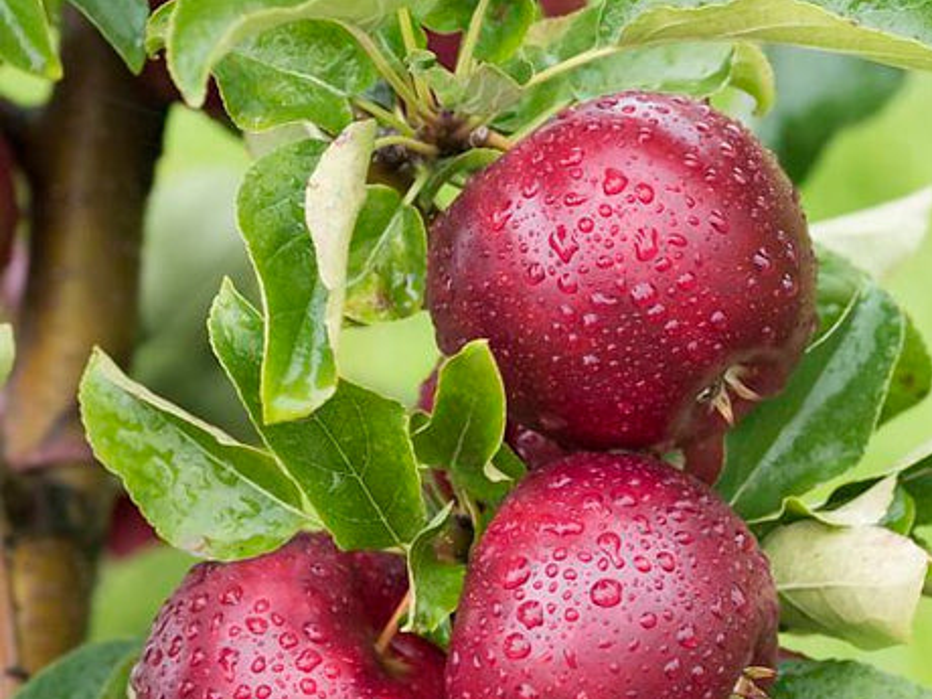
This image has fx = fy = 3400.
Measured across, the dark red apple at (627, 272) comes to 0.076 metres.
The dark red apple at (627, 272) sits 0.664 metres from the camera.
